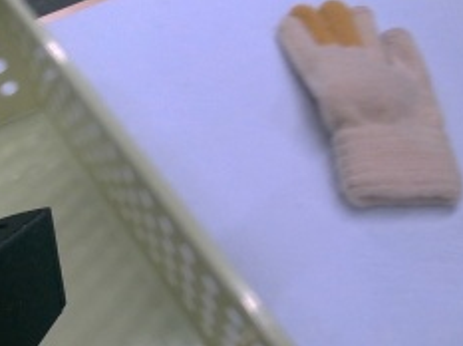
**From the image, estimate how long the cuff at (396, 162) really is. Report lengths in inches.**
2.9 inches

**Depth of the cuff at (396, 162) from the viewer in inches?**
10.1 inches

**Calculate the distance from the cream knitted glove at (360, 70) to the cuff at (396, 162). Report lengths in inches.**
2.7 inches

